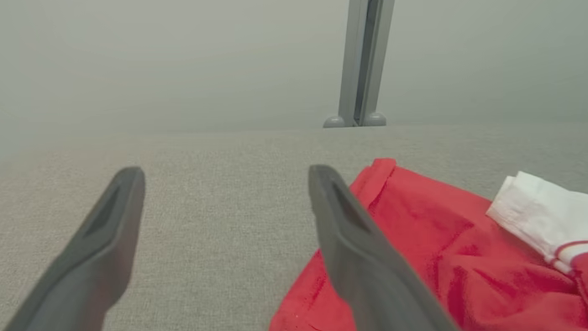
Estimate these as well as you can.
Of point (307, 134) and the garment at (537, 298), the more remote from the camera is point (307, 134).
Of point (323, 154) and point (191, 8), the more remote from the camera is point (191, 8).
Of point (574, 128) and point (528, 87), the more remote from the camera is point (528, 87).
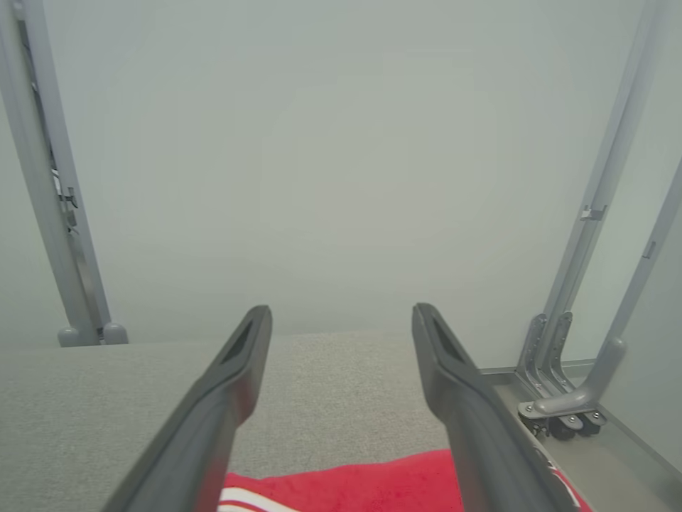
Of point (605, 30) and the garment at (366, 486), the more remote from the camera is point (605, 30).
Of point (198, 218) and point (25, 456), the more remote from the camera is point (198, 218).
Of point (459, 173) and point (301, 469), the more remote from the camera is point (459, 173).
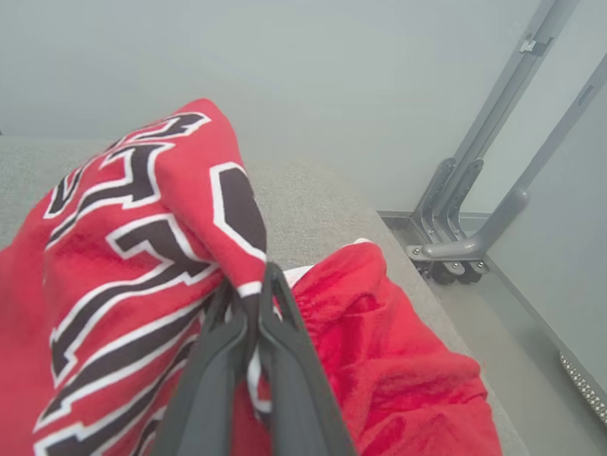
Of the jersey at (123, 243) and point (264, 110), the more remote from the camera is point (264, 110).
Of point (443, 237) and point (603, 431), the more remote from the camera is point (443, 237).
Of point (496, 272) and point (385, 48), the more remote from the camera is point (496, 272).
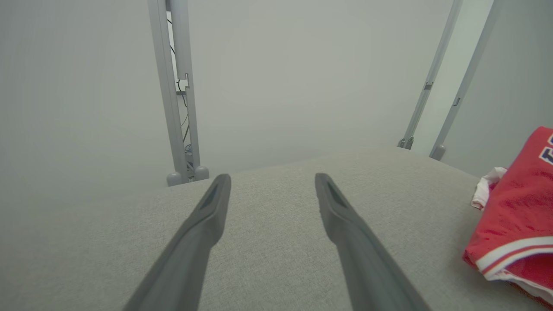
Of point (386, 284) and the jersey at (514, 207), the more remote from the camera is the jersey at (514, 207).
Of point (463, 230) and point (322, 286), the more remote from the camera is point (463, 230).
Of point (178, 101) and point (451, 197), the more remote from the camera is point (178, 101).
